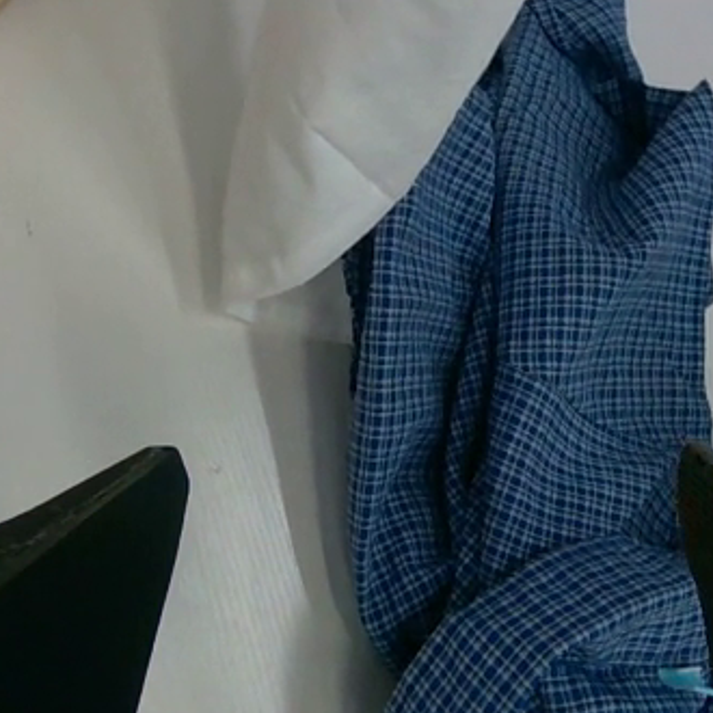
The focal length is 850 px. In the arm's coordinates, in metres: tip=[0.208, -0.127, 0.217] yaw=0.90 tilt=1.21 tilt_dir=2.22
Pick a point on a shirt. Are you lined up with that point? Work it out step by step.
Shirt: pixel (431, 487)
Where the gripper would land if lowered straight down: (126, 531)
Error right in the image ≈ 0.118 m
Error up in the image ≈ 0.021 m
Image right, in the arm's axes = (cos(yaw), sin(yaw)) = (cos(0.90), sin(0.90)) = (0.622, 0.783)
Image up, in the arm's axes = (-sin(yaw), cos(yaw)) = (-0.783, 0.622)
Move = error right × image right + error up × image up = 0.118 × (0.622, 0.783) + 0.021 × (-0.783, 0.622) = (0.057, 0.105) m
New position = tip + move = (0.208, -0.127) + (0.057, 0.105) = (0.265, -0.022) m
Length of the move = √(0.057² + 0.105²) = 0.119 m
Lined up (within 0.02 m)? 0.119 ≥ 0.02, so no
